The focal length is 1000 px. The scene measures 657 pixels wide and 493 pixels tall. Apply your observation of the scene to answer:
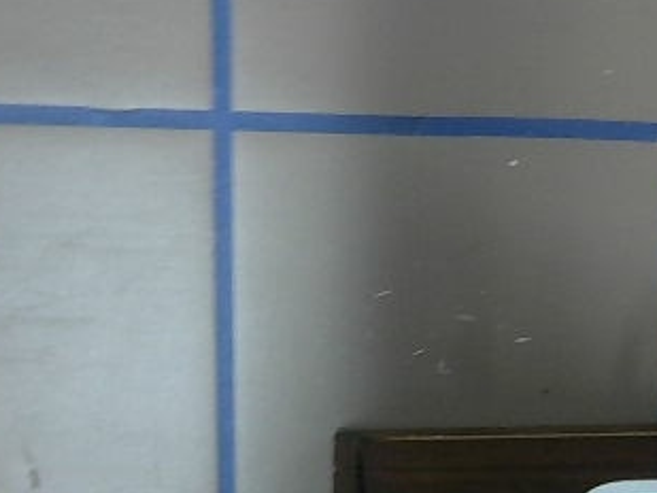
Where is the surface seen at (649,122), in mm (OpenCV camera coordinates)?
(163, -63, 498)

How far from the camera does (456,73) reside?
49.6cm

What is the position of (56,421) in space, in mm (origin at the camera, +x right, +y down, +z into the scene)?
(-143, 93, 533)

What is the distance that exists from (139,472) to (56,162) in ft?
0.557

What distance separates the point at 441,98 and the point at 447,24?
36mm

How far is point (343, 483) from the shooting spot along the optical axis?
0.466 metres

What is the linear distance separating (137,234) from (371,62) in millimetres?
147

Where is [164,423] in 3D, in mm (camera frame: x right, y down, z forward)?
(-87, 95, 533)

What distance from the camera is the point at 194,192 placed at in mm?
509

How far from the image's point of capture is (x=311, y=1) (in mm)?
491

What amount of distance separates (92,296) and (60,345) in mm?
32

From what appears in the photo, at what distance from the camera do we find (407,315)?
52.0 cm

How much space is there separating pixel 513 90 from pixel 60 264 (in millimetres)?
246

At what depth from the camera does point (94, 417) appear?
0.532m

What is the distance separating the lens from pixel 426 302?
1.699 feet

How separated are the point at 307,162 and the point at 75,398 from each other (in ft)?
0.574

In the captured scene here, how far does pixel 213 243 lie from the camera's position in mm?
514

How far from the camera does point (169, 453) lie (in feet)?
1.758
